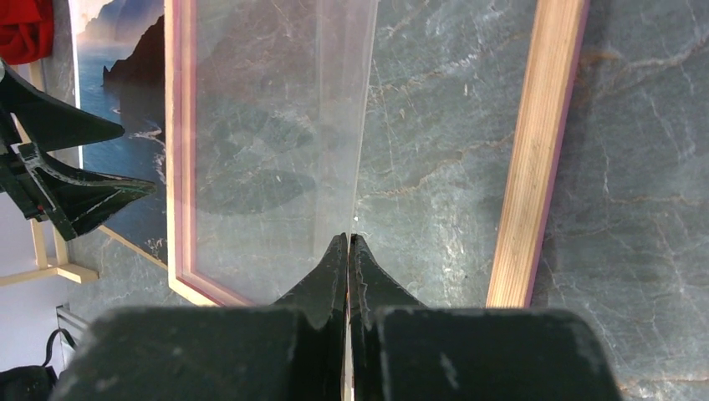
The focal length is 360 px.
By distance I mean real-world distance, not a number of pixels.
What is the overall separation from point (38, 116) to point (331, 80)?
28.4 cm

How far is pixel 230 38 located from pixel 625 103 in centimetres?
28.5

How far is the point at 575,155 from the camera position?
0.541 feet

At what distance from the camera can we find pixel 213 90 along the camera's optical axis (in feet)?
1.073

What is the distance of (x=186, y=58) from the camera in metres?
0.348

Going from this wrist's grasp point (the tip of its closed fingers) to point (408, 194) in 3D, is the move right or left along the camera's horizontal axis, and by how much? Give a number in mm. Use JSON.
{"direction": "right", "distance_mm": 35}

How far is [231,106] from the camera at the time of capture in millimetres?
314

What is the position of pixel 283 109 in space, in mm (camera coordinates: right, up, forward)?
(-53, 70, 275)

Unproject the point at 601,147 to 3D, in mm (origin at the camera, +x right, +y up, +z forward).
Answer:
(110, 24, 159)

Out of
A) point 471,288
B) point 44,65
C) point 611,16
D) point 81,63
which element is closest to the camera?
point 611,16

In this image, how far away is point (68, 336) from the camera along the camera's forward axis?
63.0cm

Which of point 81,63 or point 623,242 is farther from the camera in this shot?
point 81,63

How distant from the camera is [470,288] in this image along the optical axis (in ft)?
0.660

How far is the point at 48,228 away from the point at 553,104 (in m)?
0.789

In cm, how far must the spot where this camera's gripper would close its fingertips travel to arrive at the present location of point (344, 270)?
4.6

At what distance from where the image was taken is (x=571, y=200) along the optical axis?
0.550 feet

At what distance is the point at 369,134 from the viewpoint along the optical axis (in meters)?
0.231

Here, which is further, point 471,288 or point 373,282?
point 471,288

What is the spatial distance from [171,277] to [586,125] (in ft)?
1.259

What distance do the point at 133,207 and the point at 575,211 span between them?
47.2cm

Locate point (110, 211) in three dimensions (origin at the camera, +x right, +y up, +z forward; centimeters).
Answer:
(-22.4, -0.9, 33.3)

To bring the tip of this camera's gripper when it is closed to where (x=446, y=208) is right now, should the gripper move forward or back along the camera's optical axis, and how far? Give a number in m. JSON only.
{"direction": "forward", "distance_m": 0.056}

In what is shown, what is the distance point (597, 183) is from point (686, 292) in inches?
2.16

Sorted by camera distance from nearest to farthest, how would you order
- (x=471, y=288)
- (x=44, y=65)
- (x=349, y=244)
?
1. (x=349, y=244)
2. (x=471, y=288)
3. (x=44, y=65)

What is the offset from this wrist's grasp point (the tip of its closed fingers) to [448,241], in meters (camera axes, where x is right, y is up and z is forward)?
(0.056, -0.006, 0.057)

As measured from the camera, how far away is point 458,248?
203mm

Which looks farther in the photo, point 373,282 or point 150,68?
point 150,68
